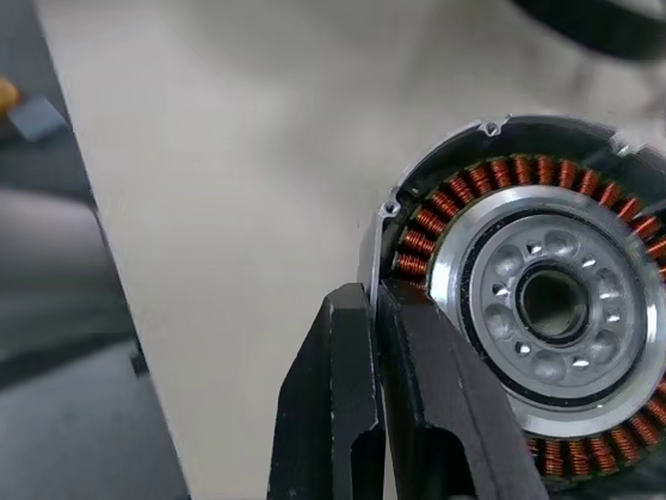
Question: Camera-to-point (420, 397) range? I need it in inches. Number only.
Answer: 2.6

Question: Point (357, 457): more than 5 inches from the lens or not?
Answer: No.

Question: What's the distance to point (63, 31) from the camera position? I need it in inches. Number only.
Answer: 6.2

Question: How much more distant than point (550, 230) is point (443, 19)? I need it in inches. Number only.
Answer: 2.1

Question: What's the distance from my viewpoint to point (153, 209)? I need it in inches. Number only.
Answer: 5.5

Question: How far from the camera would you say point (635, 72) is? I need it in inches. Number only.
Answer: 6.3

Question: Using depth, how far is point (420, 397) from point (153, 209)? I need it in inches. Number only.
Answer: 4.1

